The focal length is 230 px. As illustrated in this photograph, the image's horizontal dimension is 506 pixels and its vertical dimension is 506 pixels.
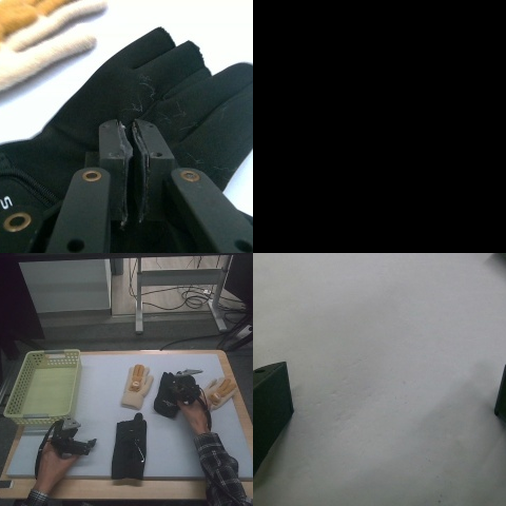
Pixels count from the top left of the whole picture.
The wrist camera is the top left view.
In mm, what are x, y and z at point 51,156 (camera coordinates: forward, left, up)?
(104, 35, -14)

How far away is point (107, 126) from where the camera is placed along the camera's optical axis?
112 mm

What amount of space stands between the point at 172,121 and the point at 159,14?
0.392ft

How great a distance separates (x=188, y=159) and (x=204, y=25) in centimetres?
13.9

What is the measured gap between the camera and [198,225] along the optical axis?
0.056 m

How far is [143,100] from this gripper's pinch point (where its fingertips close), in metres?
0.029

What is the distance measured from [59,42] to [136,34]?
2.60 inches

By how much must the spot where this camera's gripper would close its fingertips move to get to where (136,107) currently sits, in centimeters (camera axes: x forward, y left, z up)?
(1.4, -0.7, 1.7)

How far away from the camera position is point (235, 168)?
11.7 centimetres

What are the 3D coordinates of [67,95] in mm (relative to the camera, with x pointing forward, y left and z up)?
(152, 40, 21)

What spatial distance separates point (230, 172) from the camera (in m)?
0.115

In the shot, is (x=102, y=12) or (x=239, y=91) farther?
(x=102, y=12)

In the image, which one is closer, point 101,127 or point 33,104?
point 101,127

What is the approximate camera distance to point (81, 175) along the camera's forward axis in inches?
2.85

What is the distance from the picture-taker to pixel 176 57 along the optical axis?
14.8 cm

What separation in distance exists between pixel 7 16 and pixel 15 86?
5.0 cm

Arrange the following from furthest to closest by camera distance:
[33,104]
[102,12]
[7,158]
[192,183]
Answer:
[102,12]
[33,104]
[7,158]
[192,183]

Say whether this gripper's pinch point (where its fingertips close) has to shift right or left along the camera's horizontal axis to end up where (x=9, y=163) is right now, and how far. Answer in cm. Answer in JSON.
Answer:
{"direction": "left", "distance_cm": 4.7}

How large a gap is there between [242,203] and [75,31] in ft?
0.492

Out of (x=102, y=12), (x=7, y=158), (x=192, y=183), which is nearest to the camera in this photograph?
(x=192, y=183)

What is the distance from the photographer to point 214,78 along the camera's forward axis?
5.88 inches

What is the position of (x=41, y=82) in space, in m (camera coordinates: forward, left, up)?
(0.154, 0.059, 0.030)

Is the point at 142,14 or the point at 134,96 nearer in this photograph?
the point at 134,96

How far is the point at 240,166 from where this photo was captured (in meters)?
0.125

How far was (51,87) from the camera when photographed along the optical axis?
0.153 meters

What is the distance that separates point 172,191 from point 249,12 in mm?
216

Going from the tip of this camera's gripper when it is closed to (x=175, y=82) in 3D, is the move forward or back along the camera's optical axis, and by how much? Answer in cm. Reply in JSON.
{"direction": "forward", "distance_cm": 3.5}
